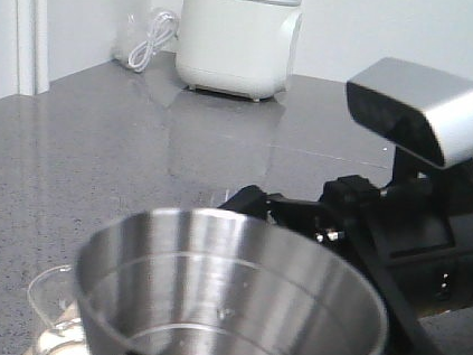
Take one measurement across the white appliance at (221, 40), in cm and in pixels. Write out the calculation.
Real size ~ 20.1 cm
Opposite edges: (179, 36), (294, 49)
Apparent size = sqrt((294 - 179)**2 + (49 - 36)**2) = 116 px
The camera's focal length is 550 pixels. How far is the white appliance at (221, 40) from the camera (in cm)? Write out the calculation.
Distance = focal length * real size / apparent size = 550 * 20.1 / 116 = 95.3 cm
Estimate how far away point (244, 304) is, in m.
0.105
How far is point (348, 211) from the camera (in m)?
0.239
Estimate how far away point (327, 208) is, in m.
0.248
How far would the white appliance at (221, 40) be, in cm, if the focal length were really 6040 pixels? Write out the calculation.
Distance = focal length * real size / apparent size = 6040 * 20.1 / 116 = 1046.6 cm
